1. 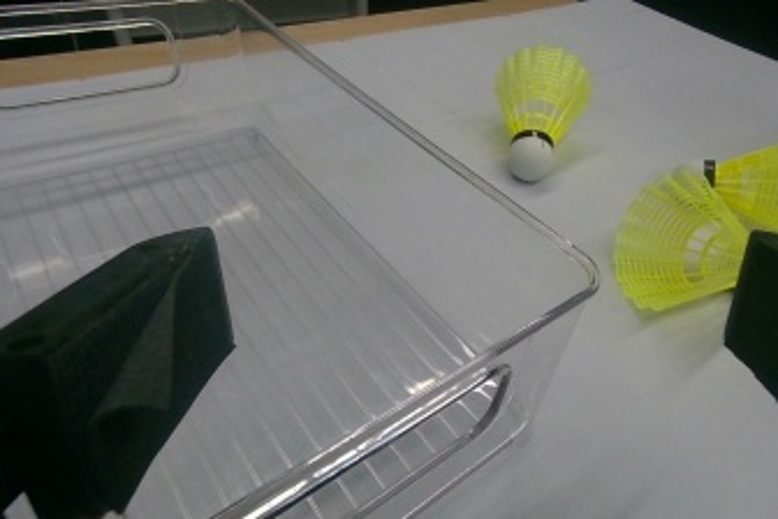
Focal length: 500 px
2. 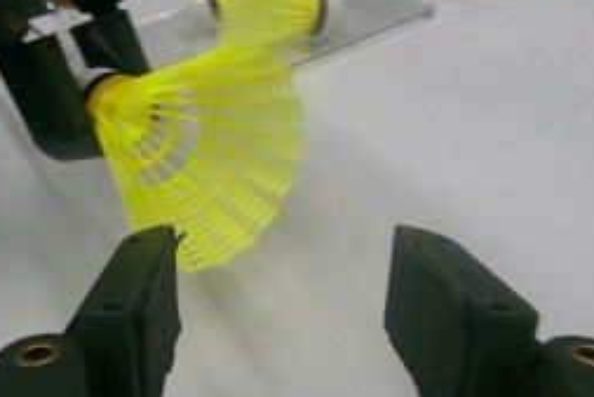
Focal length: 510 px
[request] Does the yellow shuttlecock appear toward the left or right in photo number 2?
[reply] left
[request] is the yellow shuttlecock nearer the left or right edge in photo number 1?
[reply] right
